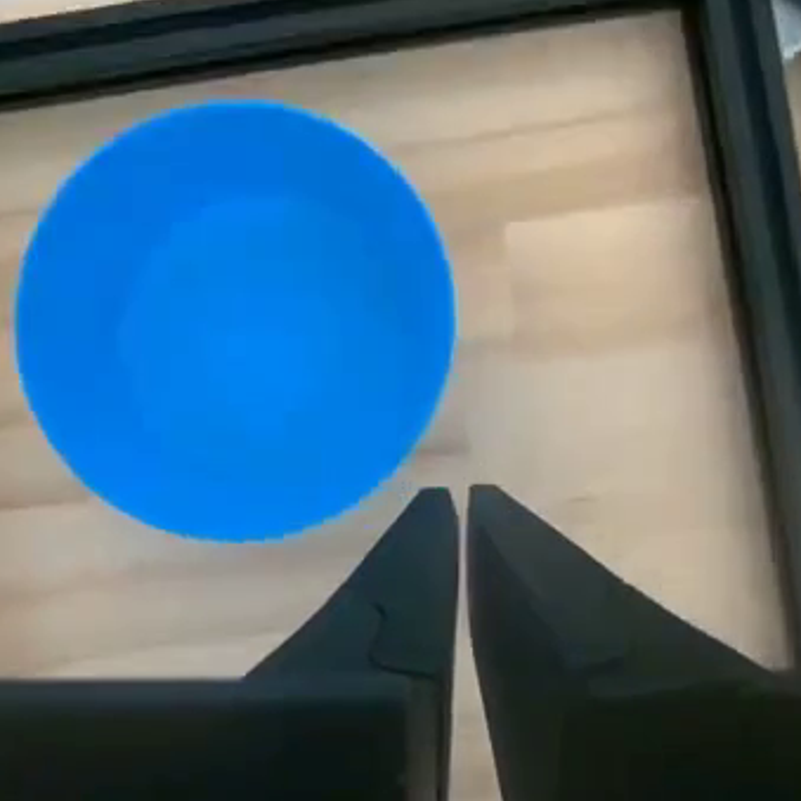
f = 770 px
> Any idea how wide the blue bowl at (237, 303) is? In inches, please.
4.6 inches.
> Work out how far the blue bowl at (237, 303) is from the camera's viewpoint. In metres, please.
0.246 metres.
